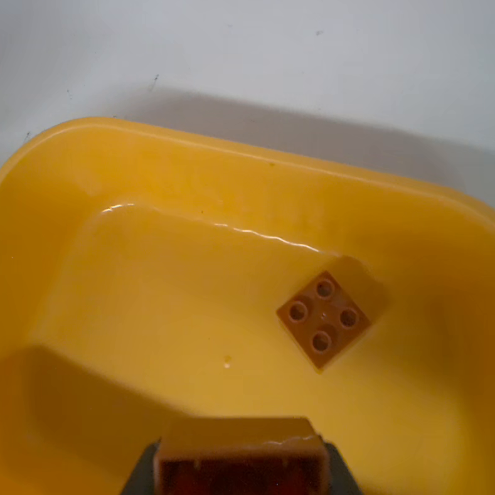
width of the brown lego at (324, 319) (cm) = 3.1
viewer distance to the brown lego at (324, 319) (cm) = 19.5
